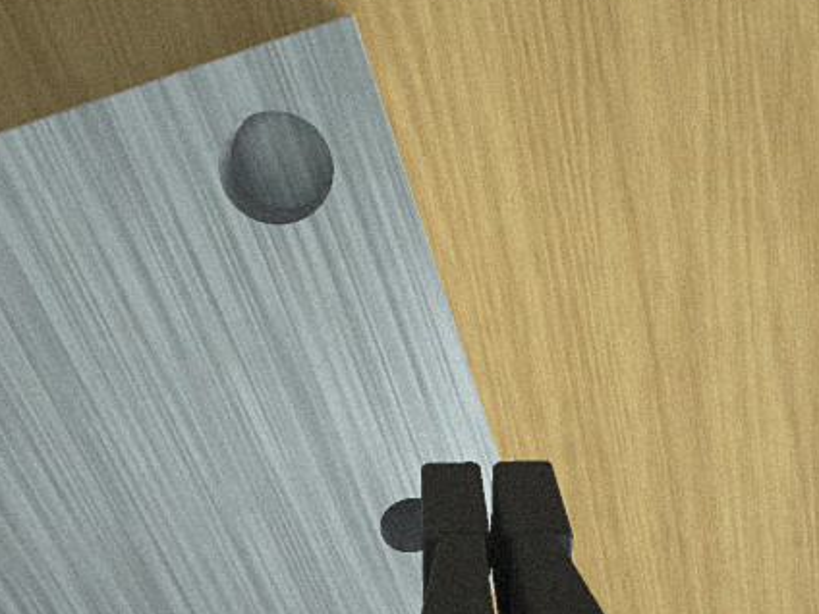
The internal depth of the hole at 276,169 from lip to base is 2 centimeters.
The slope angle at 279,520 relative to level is 0 degrees.
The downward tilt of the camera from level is 70 degrees.
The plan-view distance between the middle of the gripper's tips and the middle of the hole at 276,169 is 6 centimeters.
